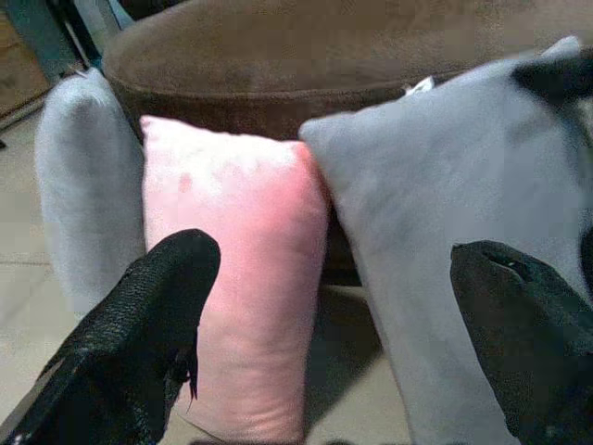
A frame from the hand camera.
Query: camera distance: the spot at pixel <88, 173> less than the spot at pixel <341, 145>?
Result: Nope.
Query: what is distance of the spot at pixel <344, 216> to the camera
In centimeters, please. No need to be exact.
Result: 37cm.
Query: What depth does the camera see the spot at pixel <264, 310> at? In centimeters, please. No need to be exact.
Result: 38cm.
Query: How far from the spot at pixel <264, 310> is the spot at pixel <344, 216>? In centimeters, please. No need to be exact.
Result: 12cm.
